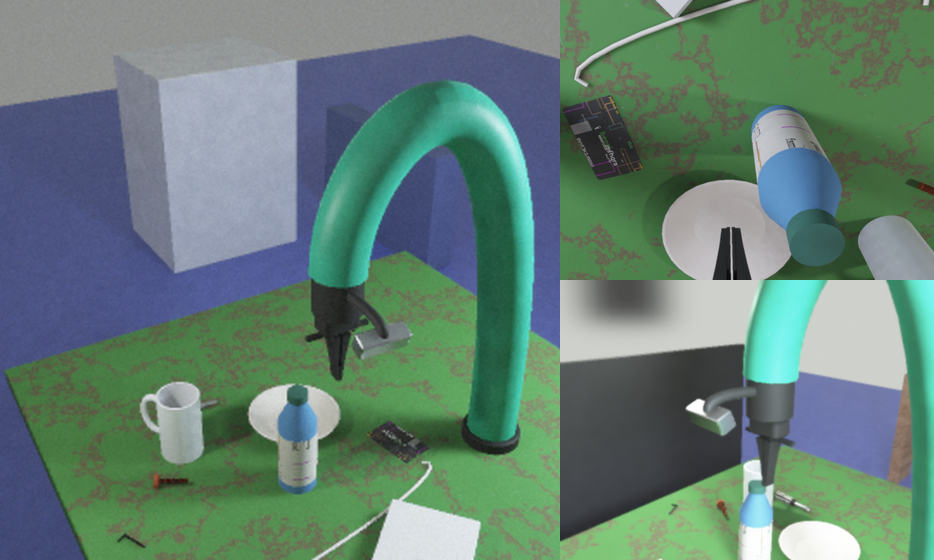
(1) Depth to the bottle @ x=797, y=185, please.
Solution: I'd say 201 millimeters.
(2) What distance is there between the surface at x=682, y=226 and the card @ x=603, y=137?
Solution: Approximately 131 millimeters.
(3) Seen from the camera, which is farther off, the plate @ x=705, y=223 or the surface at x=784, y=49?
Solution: The plate @ x=705, y=223 is further.
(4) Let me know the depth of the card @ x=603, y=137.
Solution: Its depth is about 325 millimeters.
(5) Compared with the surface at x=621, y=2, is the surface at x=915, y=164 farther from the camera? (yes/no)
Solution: yes
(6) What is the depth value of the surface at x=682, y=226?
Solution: I'd estimate 363 millimeters.
